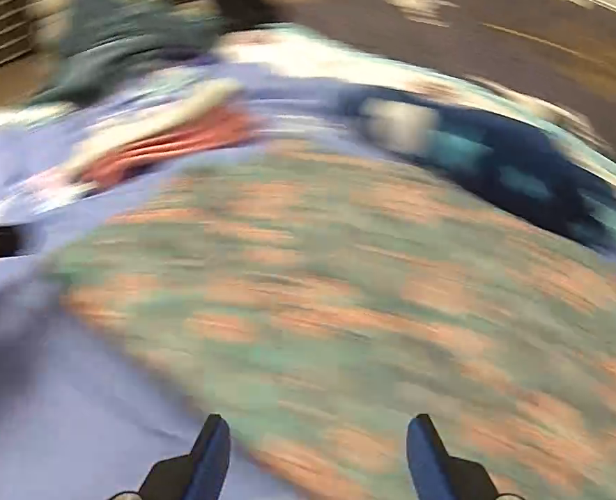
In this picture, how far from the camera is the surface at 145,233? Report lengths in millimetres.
It's about 279 mm away.
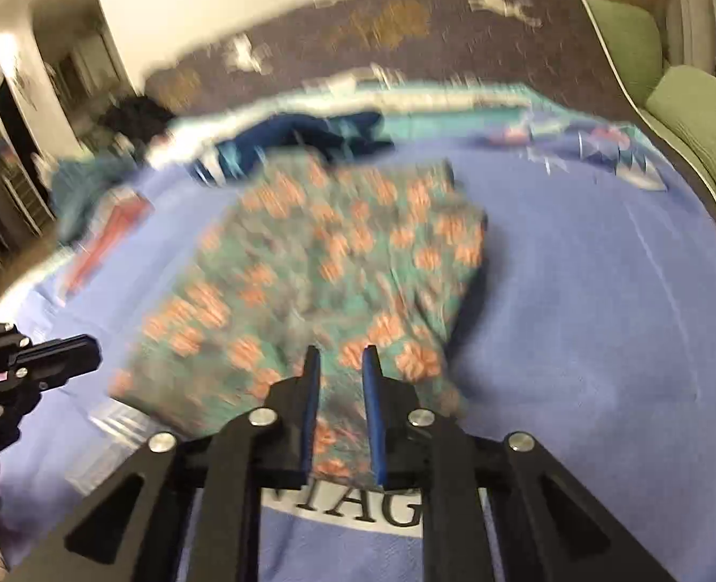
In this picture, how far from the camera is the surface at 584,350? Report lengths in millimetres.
It's about 168 mm away.
